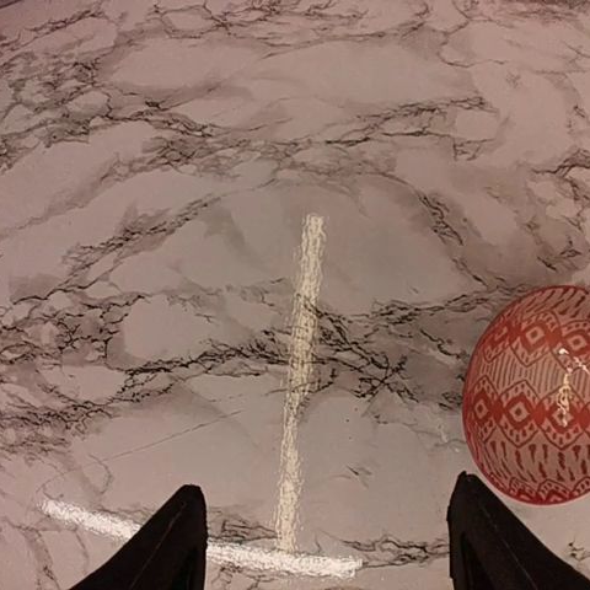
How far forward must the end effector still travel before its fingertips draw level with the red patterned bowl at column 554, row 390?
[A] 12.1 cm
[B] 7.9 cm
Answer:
A
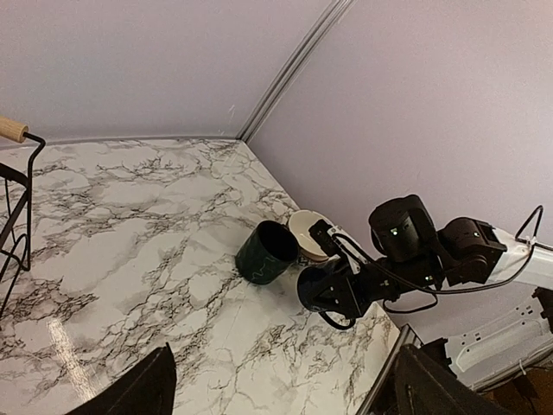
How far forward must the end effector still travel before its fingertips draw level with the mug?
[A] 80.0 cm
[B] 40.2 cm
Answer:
B
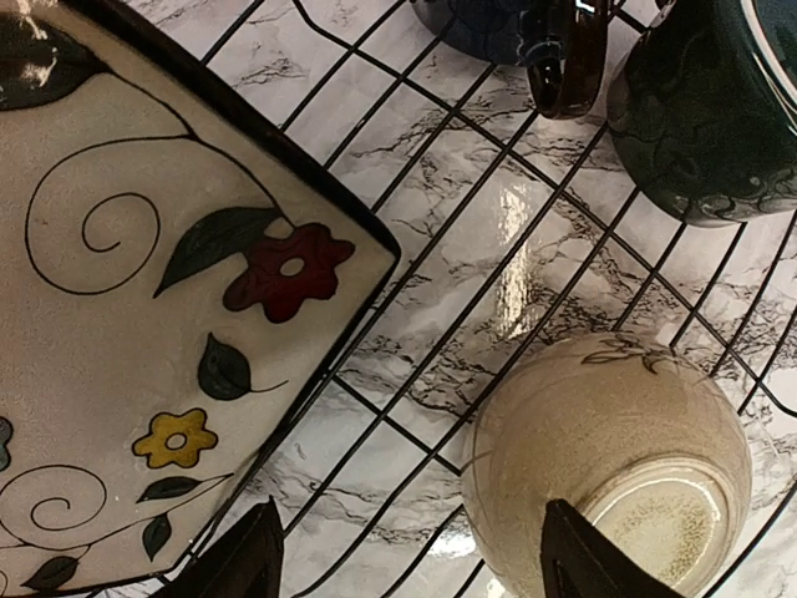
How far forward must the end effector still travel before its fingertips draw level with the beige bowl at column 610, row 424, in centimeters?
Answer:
2.0 cm.
